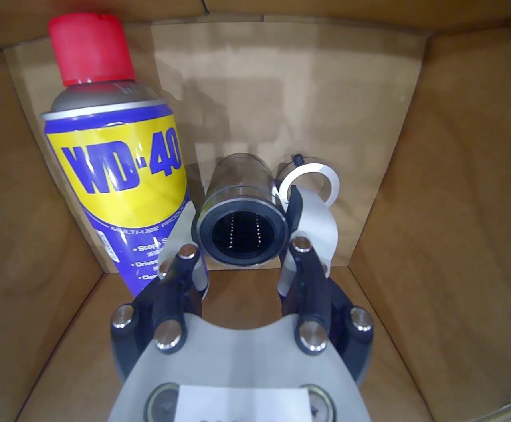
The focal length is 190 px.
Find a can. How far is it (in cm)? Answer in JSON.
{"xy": [112, 136], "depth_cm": 8.1}
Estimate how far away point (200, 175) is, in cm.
15.9
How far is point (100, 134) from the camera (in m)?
0.079
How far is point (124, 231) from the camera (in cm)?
10.3
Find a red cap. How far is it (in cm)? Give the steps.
Location: (89, 43)
Edge pixels: (54, 51), (126, 44)
Apparent span = √((126 − 54)² + (51 − 44)²) = 72 px
Real span ≈ 3.1 cm
Distance from the camera = focal length × real span / apparent span = 190 × 3.1 / 72 = 8.2 cm
